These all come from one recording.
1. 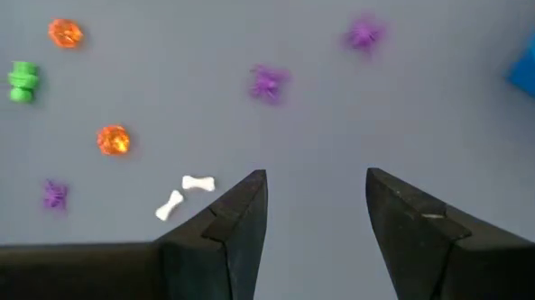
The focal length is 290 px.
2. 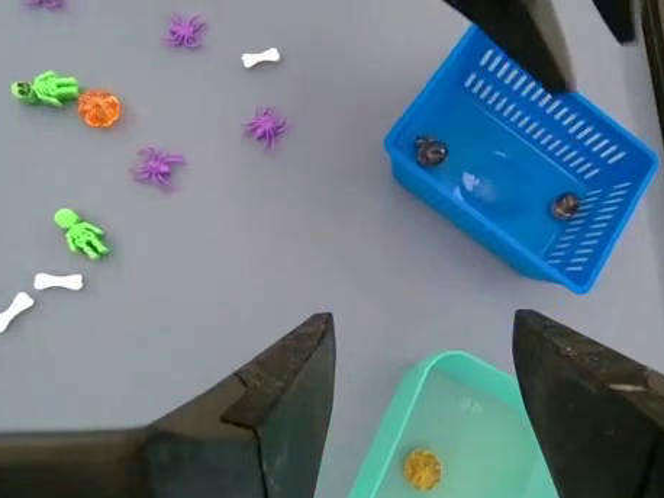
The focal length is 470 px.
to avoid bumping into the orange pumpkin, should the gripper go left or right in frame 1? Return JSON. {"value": "right"}
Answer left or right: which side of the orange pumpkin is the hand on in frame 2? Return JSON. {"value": "right"}
